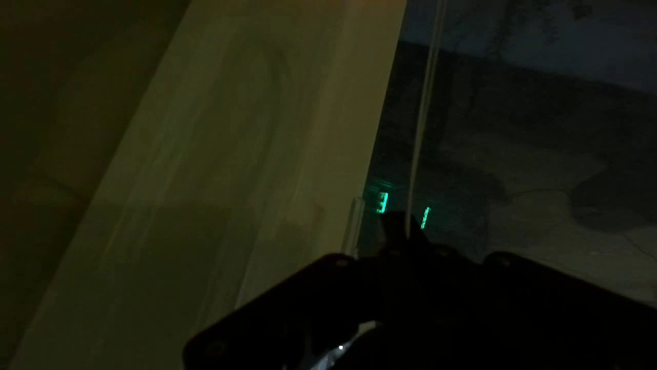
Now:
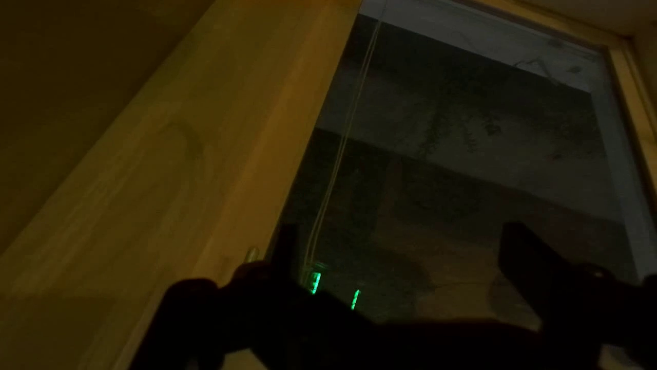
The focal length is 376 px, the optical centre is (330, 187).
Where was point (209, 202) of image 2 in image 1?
[293, 146]
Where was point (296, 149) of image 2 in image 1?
[387, 65]
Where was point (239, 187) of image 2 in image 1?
[325, 122]
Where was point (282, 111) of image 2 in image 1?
[363, 14]
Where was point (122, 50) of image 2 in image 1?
out of view
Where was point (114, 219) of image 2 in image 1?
[186, 179]
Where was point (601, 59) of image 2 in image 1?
out of view
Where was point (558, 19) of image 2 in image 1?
out of view
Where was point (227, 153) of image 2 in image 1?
[305, 79]
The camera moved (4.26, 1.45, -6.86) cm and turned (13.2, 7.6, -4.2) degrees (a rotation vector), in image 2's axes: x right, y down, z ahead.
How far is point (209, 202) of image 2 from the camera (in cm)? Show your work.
Match in image 1: (293, 146)
Lens distortion: small
Corrected for the turn = (293, 146) rotated by (-13.2, -7.6, 4.2) degrees = (241, 229)
Parallax in x = 241 - 209 = 32 px
Pixels from centre = 241 - 330 = -89 px
Depth = (focal length · move right - pixels from centre · move ahead) / parallax = (376 · 4.26 - (-89) · (-6.86)) / 32 = (1601.76 - 610.54) / 32 = 991.22 / 32 = 31.0 cm
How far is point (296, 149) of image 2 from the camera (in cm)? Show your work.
Match in image 1: (387, 65)
Lens distortion: small
Corrected for the turn = (387, 65) rotated by (-13.2, -7.6, 4.2) degrees = (340, 159)
Parallax in x = 340 - 296 = 44 px
Pixels from centre = 340 - 330 = 10 px
Depth = (focal length · move right - pixels from centre · move ahead) / parallax = (376 · 4.26 - 10 · (-6.86)) / 44 = (1601.76 - (-68.6)) / 44 = 1670.36 / 44 = 38.0 cm
